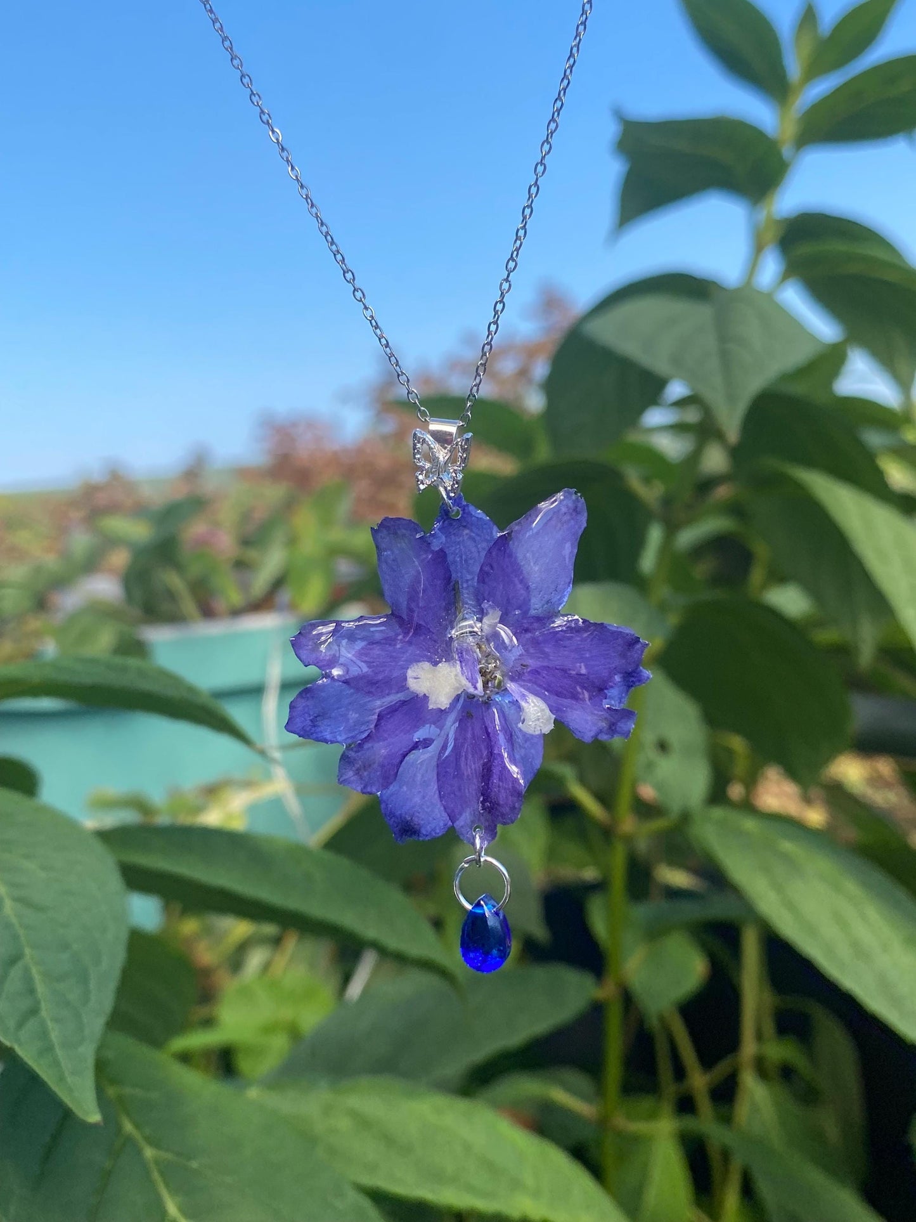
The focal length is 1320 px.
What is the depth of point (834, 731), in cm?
23.0
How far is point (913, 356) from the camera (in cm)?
23.1
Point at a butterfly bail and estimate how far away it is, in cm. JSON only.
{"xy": [441, 458], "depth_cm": 16.2}
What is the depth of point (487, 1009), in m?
0.214
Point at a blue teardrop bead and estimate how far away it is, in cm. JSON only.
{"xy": [485, 936], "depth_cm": 14.7}
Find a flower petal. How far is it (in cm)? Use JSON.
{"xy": [486, 767], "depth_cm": 14.3}
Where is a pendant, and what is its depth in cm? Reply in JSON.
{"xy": [466, 673], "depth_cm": 14.1}
